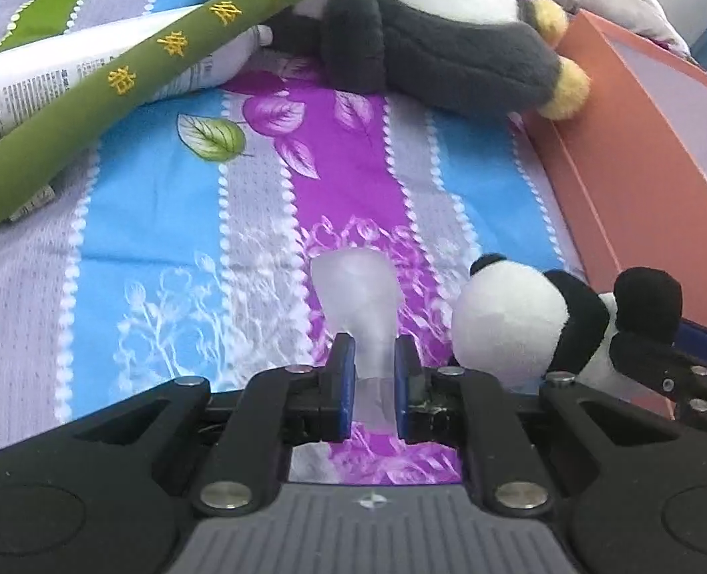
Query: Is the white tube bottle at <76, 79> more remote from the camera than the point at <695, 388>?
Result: yes
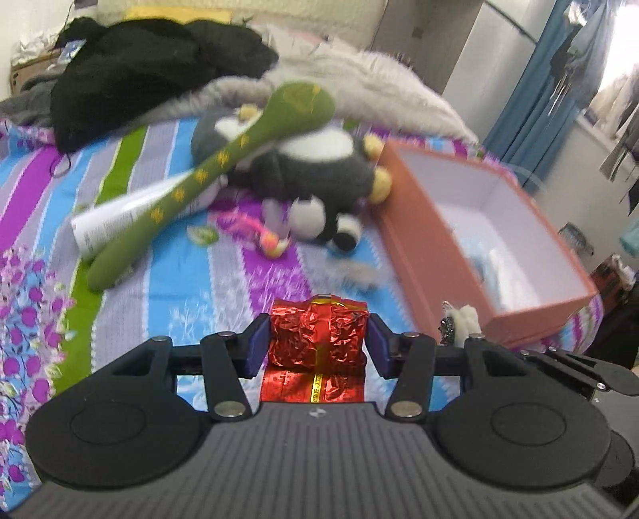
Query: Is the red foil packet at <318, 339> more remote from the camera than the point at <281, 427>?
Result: yes
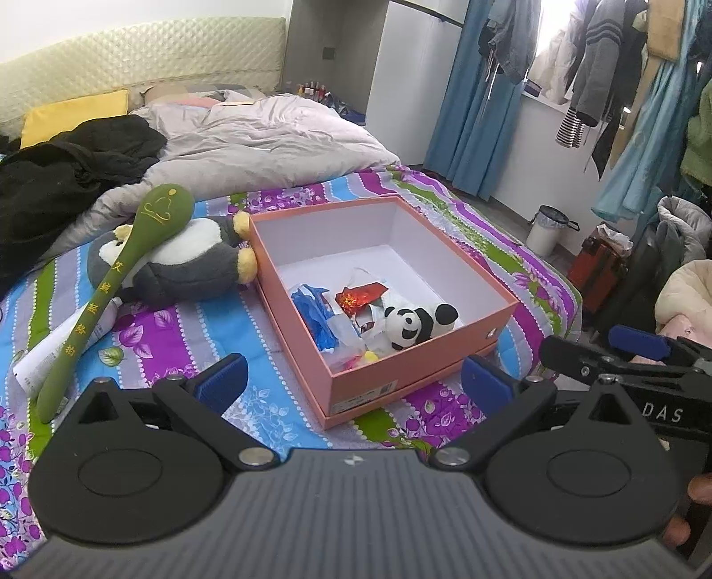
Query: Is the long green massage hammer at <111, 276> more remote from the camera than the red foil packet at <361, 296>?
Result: no
